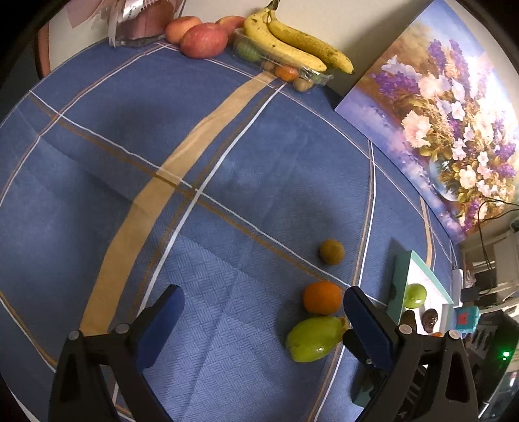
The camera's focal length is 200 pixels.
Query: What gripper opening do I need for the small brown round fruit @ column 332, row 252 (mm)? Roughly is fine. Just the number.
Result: 27
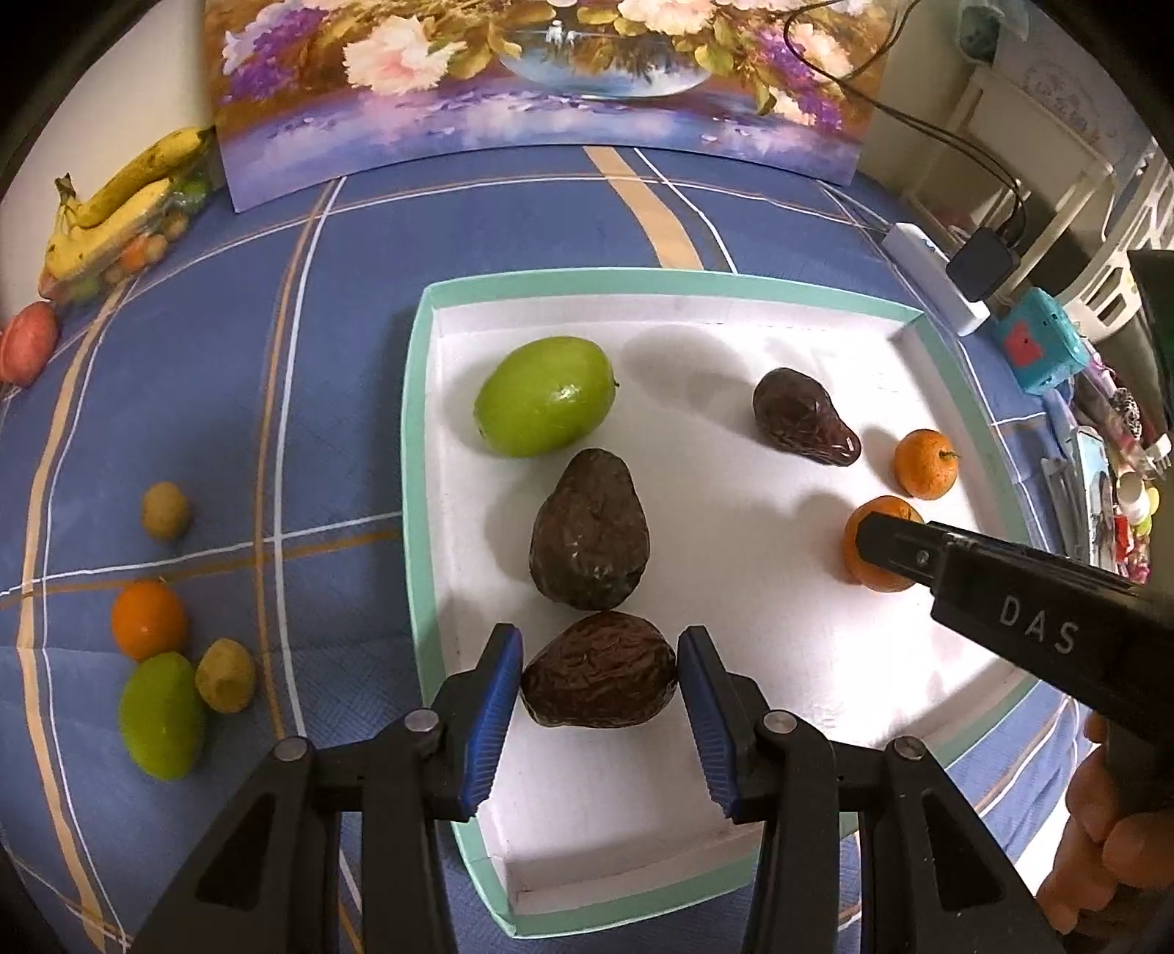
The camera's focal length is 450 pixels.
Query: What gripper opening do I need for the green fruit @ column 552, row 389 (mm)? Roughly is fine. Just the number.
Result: 48
